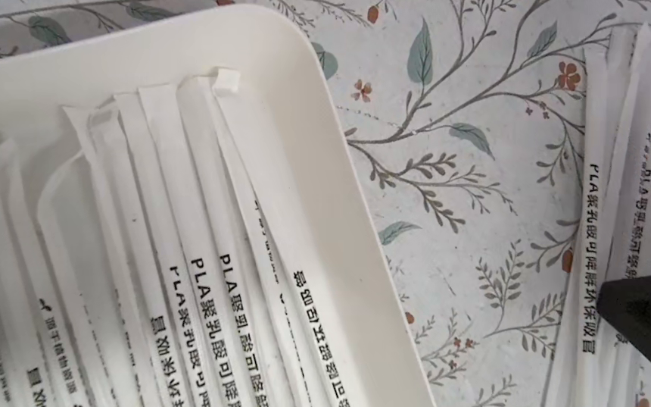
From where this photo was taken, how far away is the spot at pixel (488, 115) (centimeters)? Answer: 27.5
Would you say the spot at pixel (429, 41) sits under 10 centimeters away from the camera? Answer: No
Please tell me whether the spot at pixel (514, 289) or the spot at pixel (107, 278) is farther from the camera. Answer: spot at pixel (514, 289)
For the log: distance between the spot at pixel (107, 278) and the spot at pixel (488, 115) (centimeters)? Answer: 20.0
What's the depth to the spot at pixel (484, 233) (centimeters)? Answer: 26.2
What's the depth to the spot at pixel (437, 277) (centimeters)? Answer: 24.6
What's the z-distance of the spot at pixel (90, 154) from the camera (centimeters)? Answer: 18.3
